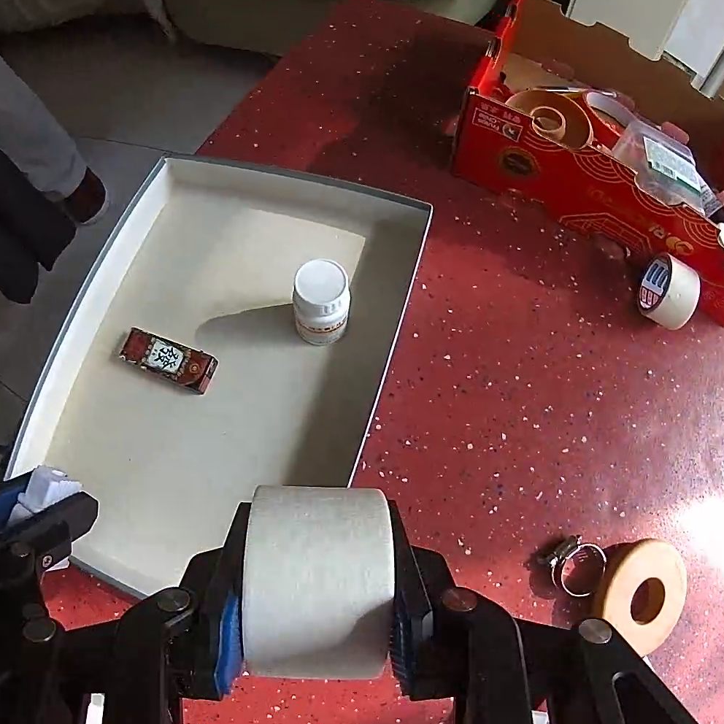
If they were exactly equal in size, which would fill less of the frame: the white tape roll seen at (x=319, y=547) or the white bottle seen at (x=319, y=283)?

The white bottle.

If the camera may only move in a straight line, which of the white tape roll or the white bottle seen at (x=319, y=283) is the shorter trip to bump?

The white tape roll.

